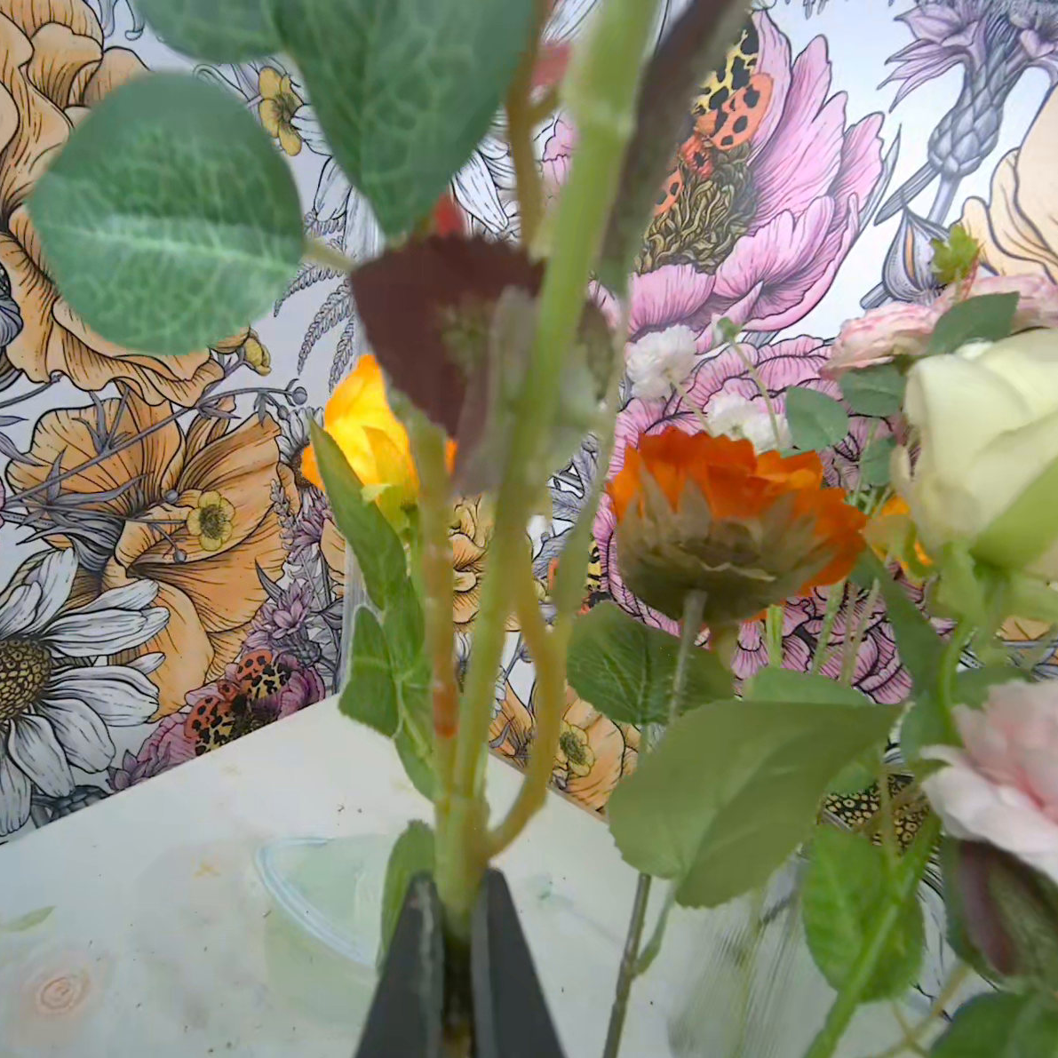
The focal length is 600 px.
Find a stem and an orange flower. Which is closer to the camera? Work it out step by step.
Stem: at (879, 934), depth ≈ 16.3 cm
Orange flower: at (732, 523), depth ≈ 19.5 cm
Depths: 16.3 < 19.5
Closer: stem
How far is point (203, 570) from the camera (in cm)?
68.3
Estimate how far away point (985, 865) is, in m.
0.134
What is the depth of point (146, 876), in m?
0.531
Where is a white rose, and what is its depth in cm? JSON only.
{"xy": [1010, 401], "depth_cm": 16.0}
